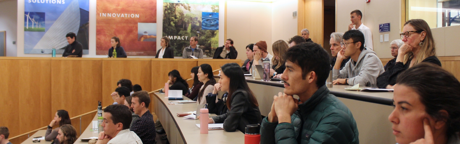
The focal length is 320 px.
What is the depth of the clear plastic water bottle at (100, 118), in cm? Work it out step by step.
Edges: (99, 100), (100, 131)
True size across the view ≈ 38.7 cm
Size in the image = sqrt((100 - 99)^2 + (131 - 100)^2) = 31 px
Distance from the camera = focal length * true size / size in the image = 320 * 38.7 / 31 = 399.5 cm
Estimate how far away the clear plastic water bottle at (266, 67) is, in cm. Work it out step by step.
Edges: (266, 57), (266, 81)
True size across the view ≈ 24.7 cm
Size in the image = 81 - 57 = 24 px
Distance from the camera = focal length * true size / size in the image = 320 * 24.7 / 24 = 329.3 cm
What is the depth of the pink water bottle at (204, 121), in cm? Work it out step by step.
Edges: (203, 108), (203, 133)
True size across the view ≈ 18.3 cm
Size in the image = 133 - 108 = 25 px
Distance from the camera = focal length * true size / size in the image = 320 * 18.3 / 25 = 234.2 cm
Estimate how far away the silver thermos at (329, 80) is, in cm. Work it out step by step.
Edges: (329, 70), (329, 87)
True size across the view ≈ 12.4 cm
Size in the image = 87 - 70 = 17 px
Distance from the camera = focal length * true size / size in the image = 320 * 12.4 / 17 = 233.4 cm
